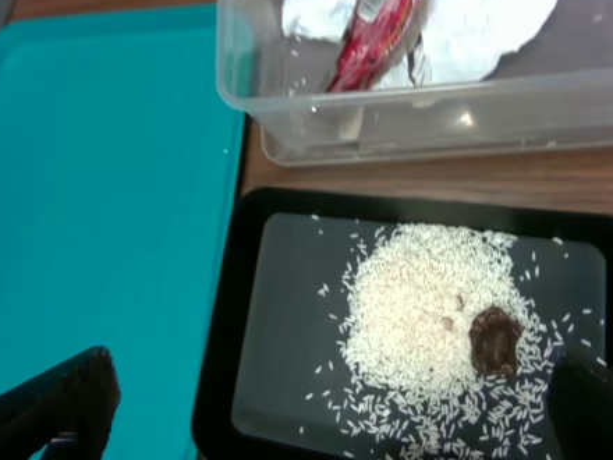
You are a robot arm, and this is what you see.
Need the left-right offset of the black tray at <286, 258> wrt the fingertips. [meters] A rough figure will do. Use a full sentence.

The TCP must translate sideways to align with the black tray at <286, 258>, by 0.04 meters to the left.

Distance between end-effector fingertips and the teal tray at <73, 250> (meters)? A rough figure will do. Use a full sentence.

From the end effector fingertips to the teal tray at <73, 250> it is 0.37 meters.

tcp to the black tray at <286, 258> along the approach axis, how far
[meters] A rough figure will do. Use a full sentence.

The gripper's remaining advance to be level with the black tray at <286, 258> is 0.23 meters.

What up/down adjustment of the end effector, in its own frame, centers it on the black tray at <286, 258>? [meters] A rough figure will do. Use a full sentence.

The up/down move of the end effector in its own frame that lines it up with the black tray at <286, 258> is 0.11 meters down.

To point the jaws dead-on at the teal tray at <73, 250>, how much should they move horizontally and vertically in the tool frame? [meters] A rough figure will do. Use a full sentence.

In the gripper's frame, pointing the fingers straight at the teal tray at <73, 250> calls for a shift of 0.23 meters to the left and 0.13 meters down.

